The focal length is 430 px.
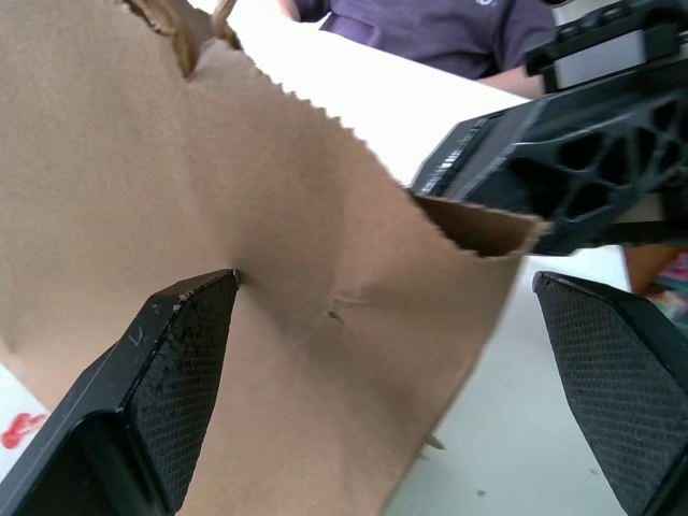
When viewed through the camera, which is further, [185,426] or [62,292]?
[62,292]

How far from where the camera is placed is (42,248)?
113mm

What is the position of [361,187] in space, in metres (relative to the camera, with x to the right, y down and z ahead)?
(0.003, -0.013, 0.076)

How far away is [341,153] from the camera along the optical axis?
0.07 metres

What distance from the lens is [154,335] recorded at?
0.06 meters

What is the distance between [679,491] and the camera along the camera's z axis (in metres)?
0.06

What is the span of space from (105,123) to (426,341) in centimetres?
8.1

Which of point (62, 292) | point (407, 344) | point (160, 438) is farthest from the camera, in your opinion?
point (62, 292)

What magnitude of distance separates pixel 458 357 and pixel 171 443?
0.05m

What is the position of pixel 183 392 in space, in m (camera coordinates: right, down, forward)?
(-0.026, 0.022, 0.069)

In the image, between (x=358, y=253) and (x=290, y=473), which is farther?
(x=290, y=473)

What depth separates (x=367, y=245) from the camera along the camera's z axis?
0.08 m

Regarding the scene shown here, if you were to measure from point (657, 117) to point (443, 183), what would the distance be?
0.139 feet

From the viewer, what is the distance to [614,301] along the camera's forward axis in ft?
0.24

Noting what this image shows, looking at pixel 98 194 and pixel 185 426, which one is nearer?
pixel 185 426

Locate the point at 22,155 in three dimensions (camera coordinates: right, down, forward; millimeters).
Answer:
(-75, -24, 98)

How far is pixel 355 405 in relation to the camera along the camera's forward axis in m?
0.10

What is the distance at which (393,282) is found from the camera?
0.258 ft

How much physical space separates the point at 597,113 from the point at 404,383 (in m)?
0.07

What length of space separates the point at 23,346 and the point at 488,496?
17.6 centimetres

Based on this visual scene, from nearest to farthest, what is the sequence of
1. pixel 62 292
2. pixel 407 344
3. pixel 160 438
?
pixel 160 438, pixel 407 344, pixel 62 292

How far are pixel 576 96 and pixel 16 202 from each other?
0.14 meters

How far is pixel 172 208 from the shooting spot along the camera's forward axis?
3.78 inches
